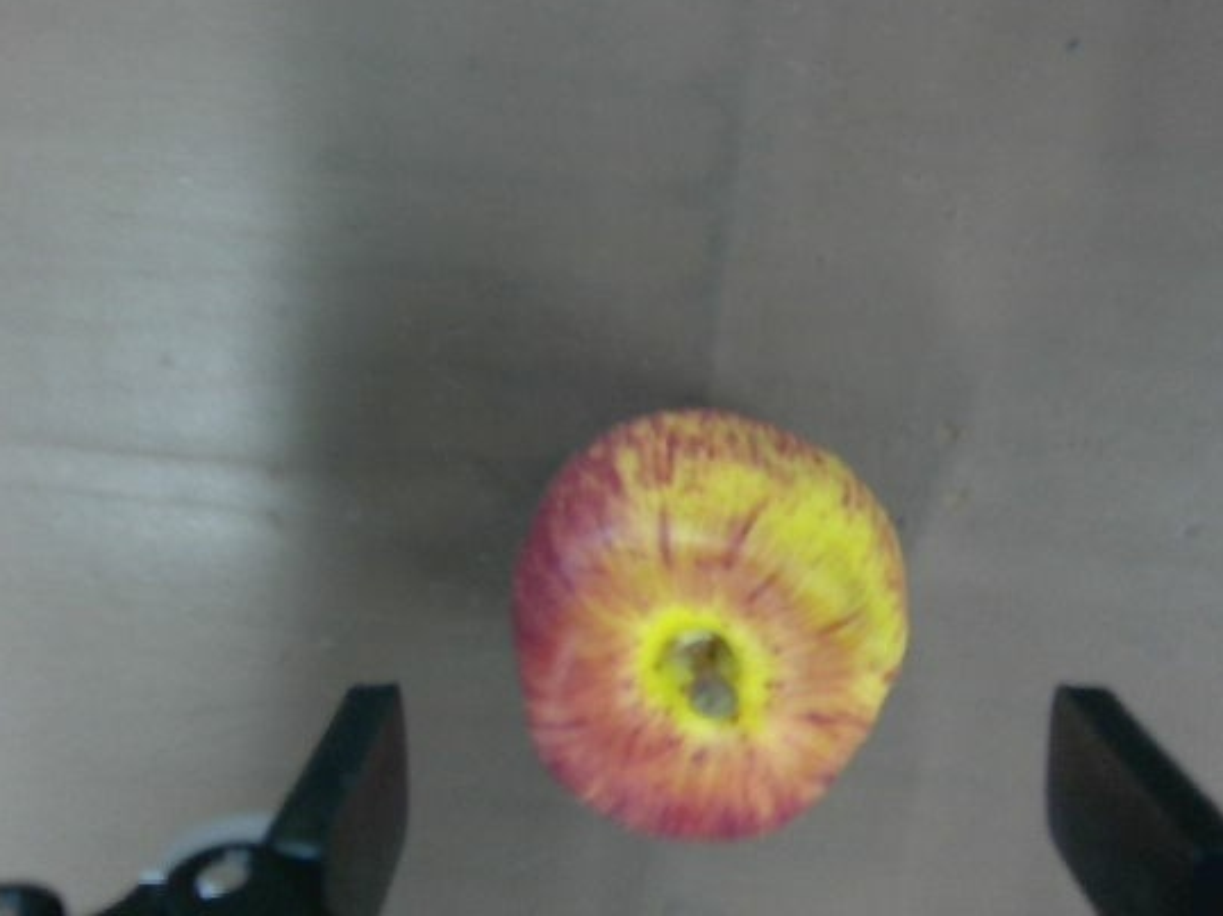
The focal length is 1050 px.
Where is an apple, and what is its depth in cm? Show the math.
Position in the image: (714, 614)
Endpoints: (606, 812), (794, 436)
Size in pixels = sqrt((794 - 606)**2 + (812 - 436)**2) = 420 px
True size ~ 7.4 cm
Depth = focal length * true size / size in pixels = 1050 * 7.4 / 420 = 18.5 cm
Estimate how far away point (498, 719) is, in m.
0.24
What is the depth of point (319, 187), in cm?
22.1
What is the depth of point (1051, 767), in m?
0.15
